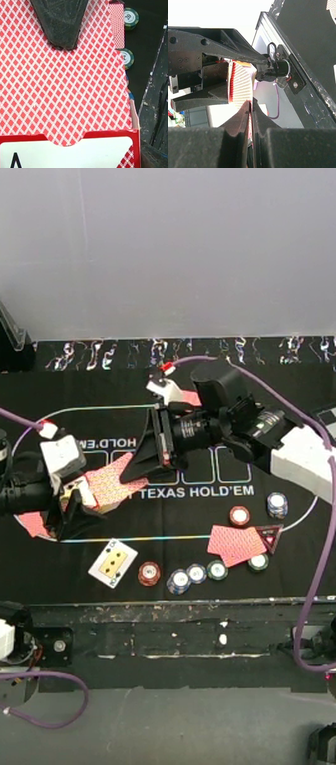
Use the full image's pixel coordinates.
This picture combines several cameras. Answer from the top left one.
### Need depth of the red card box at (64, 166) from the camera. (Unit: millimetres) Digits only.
101

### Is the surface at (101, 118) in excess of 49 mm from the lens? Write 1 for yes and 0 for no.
1

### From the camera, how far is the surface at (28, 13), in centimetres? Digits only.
12.6

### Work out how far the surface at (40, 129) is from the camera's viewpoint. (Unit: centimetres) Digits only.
10.6

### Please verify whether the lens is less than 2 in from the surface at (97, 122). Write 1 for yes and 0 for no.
0

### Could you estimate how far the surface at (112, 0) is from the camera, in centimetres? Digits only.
48.6

